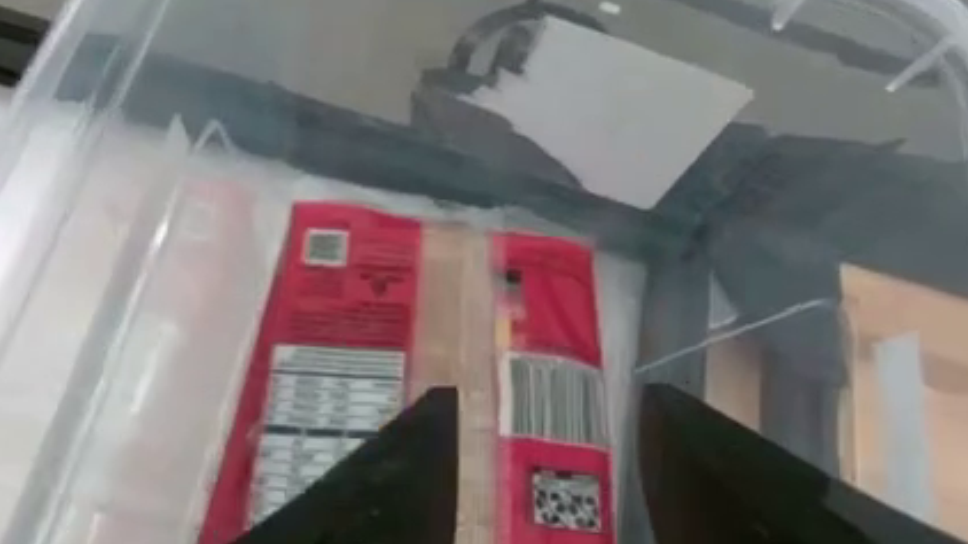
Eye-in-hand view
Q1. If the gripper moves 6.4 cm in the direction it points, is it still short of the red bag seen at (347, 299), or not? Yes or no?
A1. Yes.

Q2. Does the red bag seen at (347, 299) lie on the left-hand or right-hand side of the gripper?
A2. Left.

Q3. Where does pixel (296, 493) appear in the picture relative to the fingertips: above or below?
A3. Below.

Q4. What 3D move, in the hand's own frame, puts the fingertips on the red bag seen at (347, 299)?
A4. Left by 4.9 cm, then down by 2.6 cm, then forward by 11.2 cm.

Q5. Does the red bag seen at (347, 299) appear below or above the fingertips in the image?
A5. Above.

